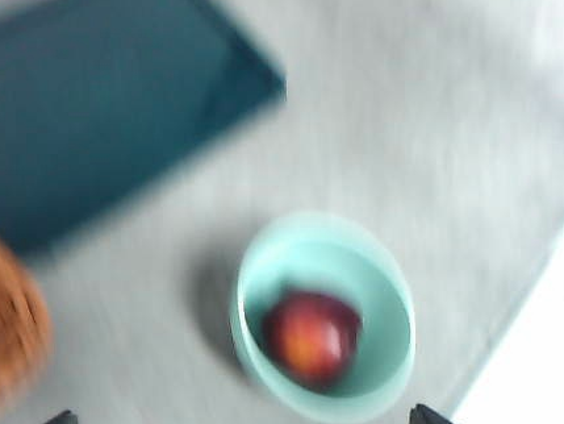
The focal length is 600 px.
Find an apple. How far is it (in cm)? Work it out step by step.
Pixel: (310, 329)
Endpoints: (277, 303), (349, 365)
Size in the image = √((349 - 277)² + (365 - 303)²) = 95 px
Physical size ≈ 5.6 cm
Depth = focal length · physical size / size in the image = 600 · 5.6 / 95 = 35.4 cm
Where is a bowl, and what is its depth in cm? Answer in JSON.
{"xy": [305, 250], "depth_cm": 40.0}
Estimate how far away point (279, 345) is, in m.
0.353
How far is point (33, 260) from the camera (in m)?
0.349
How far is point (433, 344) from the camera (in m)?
0.451
